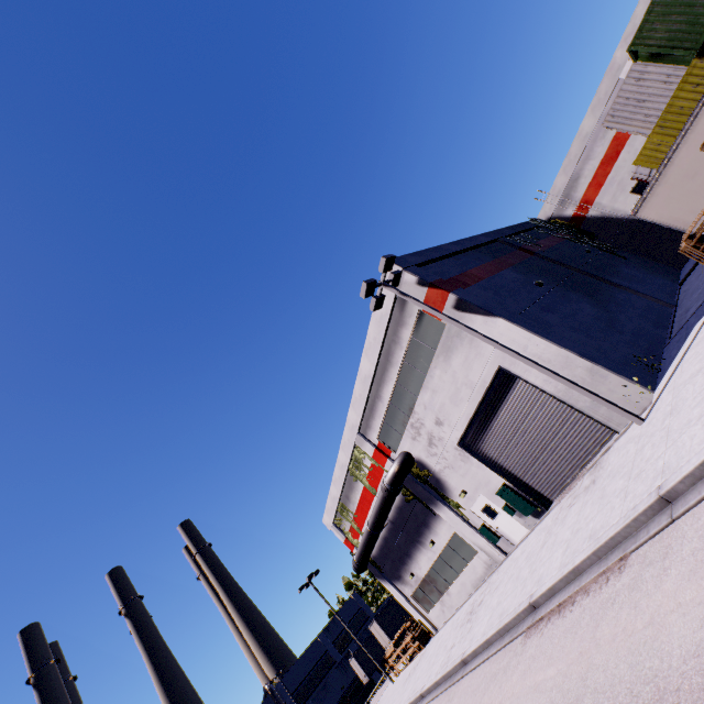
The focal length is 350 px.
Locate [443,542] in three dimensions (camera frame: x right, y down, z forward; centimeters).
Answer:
(533, 1108, 2044)

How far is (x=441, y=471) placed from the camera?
18.6m

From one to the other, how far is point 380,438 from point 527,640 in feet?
42.9

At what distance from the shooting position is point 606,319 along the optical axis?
1572cm

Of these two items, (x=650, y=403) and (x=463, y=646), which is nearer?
(x=650, y=403)

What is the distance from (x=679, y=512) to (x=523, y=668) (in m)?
5.07

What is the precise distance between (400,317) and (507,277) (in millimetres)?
5998

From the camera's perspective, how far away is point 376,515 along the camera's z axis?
21.8 meters

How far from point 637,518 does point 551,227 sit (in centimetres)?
2765

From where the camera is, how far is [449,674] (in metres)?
13.0

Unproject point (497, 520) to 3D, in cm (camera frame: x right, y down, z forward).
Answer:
(717, 830, 1731)

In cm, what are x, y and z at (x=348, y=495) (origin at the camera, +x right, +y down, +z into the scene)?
(-28, 1049, 2573)

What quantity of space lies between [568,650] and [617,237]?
30.8 metres

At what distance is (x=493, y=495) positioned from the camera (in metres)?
16.9

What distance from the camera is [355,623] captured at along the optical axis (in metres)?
57.2

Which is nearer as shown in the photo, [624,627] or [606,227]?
[624,627]

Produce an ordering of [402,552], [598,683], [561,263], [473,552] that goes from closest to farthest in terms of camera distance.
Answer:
[598,683] < [473,552] < [561,263] < [402,552]

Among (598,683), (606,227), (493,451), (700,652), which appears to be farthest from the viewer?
(606,227)

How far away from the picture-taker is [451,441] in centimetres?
1747

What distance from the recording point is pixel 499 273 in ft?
59.7

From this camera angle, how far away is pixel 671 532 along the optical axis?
19.1ft

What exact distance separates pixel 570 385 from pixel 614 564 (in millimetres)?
5441

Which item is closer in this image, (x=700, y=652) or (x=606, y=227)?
(x=700, y=652)
